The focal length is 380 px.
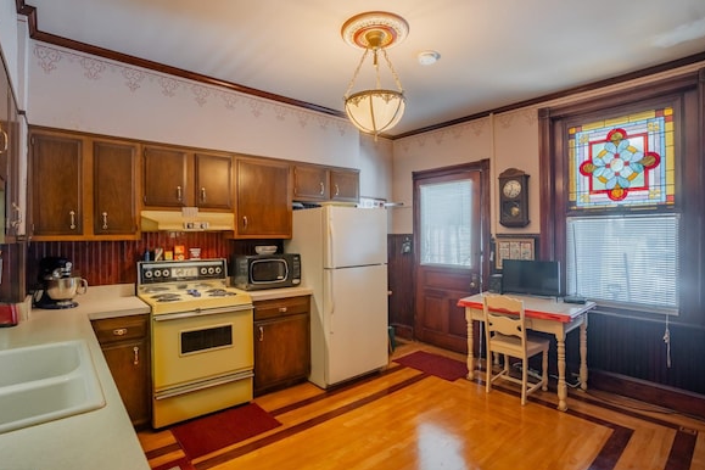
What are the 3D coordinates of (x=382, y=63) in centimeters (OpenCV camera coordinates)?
(24, -134, 305)

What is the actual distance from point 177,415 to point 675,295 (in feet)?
12.9

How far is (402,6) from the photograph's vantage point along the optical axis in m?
2.29

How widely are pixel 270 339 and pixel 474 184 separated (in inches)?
107

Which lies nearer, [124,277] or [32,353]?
[32,353]

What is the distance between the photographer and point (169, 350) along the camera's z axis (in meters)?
2.69

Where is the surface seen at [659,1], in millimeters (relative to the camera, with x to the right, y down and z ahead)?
(1775, -1350, 2291)

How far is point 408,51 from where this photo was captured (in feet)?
9.33

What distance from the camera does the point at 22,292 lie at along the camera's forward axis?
2.28m

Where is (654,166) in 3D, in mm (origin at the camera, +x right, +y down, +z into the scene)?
(2471, -562, 3219)

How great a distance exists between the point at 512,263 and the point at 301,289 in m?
2.06

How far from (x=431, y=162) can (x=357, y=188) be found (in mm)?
1042

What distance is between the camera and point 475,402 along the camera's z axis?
3168mm

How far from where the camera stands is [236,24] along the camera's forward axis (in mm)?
2477

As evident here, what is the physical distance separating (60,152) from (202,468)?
2299mm

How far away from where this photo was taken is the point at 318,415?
9.57ft

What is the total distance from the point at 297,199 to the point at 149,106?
148cm

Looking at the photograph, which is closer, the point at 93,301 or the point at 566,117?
the point at 93,301

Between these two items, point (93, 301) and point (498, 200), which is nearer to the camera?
point (93, 301)

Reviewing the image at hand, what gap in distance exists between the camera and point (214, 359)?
288 cm

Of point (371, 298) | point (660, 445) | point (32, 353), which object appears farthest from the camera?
point (371, 298)

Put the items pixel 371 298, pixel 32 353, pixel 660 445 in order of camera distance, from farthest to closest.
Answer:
pixel 371 298, pixel 660 445, pixel 32 353

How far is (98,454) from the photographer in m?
0.88
